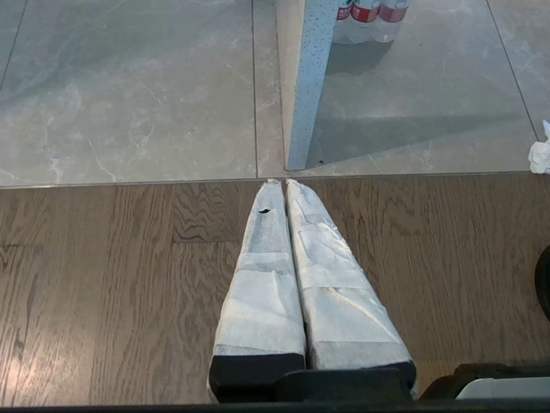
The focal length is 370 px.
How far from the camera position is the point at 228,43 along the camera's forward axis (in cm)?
92.8

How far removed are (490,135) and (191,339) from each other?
2.478 ft

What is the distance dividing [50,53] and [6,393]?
0.771 meters

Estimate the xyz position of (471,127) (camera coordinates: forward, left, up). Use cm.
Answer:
(85.0, -42.9, 17.4)

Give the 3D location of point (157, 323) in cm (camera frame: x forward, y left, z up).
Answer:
(65.6, 21.4, -21.1)

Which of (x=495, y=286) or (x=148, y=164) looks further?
(x=148, y=164)

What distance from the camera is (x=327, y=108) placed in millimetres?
856

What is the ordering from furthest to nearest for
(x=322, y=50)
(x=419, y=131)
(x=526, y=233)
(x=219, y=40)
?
(x=219, y=40), (x=419, y=131), (x=526, y=233), (x=322, y=50)

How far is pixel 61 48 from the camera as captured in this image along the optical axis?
35.71 inches

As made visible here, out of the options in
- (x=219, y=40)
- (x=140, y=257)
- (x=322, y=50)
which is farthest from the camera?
(x=219, y=40)

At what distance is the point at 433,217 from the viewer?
762 millimetres

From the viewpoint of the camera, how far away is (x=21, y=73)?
0.870 meters

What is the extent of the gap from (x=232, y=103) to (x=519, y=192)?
2.077ft

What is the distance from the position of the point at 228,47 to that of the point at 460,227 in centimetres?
66.7

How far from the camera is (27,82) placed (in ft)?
2.821

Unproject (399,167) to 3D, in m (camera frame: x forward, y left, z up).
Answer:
(0.804, -0.259, 0.082)

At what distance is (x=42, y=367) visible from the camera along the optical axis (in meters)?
0.618

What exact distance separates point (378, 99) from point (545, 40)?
0.460m

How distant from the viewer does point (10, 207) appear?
73.0cm

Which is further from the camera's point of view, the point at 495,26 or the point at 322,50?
the point at 495,26

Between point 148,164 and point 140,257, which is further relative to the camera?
point 148,164

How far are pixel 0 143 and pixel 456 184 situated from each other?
0.987 m

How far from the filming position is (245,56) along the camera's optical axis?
913mm
